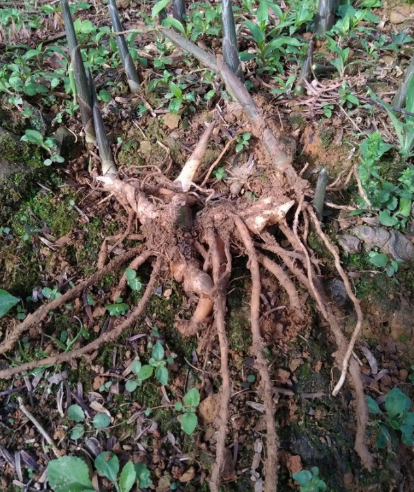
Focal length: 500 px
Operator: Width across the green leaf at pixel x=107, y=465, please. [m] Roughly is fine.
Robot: 0.02 metres
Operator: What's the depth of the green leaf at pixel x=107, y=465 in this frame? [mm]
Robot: 392 millimetres
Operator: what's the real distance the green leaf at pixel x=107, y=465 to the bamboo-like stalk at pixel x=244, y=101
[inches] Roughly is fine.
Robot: 13 inches
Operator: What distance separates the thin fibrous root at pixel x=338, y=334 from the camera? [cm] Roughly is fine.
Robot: 42 centimetres
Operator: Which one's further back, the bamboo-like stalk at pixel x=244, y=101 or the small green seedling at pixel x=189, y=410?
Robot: the bamboo-like stalk
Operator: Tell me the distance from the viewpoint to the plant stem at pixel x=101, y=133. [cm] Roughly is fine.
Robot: 49 centimetres
